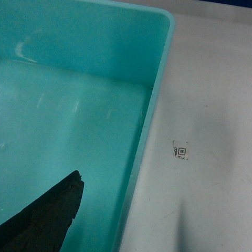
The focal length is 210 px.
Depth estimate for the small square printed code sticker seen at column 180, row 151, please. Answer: around 22.1 centimetres
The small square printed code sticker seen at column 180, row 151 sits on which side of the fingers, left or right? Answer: right
